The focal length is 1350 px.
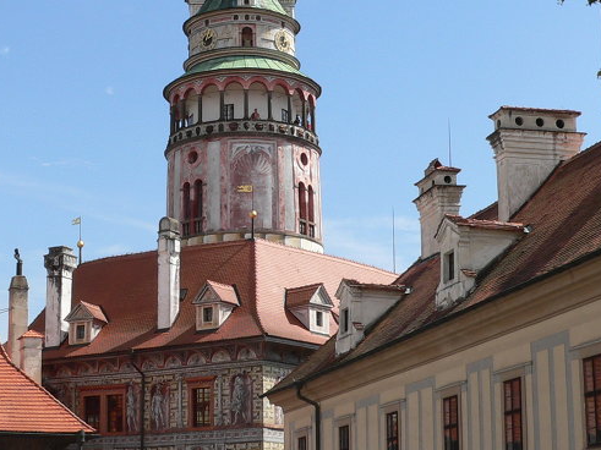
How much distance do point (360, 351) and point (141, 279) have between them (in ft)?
71.9

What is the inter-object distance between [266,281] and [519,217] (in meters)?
21.4

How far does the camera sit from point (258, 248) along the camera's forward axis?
5123cm

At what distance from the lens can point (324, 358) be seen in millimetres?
35231

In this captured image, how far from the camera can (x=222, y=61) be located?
62.1m

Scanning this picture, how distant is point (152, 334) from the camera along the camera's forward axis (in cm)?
4807

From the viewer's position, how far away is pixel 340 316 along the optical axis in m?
33.5

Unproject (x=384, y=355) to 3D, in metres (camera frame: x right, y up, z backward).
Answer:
(1.80, -2.80, -29.18)

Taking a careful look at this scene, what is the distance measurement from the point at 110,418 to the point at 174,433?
3140mm

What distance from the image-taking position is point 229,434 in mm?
44673

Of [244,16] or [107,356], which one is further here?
[244,16]

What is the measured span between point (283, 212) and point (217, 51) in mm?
8725

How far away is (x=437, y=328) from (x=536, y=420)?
145 inches

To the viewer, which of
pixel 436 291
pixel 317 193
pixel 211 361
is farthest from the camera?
pixel 317 193

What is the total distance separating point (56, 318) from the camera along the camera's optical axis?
166ft

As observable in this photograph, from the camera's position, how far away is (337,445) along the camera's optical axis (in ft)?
108

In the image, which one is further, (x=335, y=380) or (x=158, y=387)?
(x=158, y=387)

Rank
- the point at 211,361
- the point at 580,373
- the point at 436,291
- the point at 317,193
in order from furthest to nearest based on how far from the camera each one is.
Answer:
1. the point at 317,193
2. the point at 211,361
3. the point at 436,291
4. the point at 580,373

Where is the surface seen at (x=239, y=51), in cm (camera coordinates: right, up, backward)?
(-285, 804, -6261)

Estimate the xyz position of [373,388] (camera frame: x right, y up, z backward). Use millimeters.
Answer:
(1638, -3674, -30548)

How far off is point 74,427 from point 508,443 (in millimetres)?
14543

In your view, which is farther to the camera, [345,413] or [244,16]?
[244,16]

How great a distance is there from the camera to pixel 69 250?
51319 millimetres
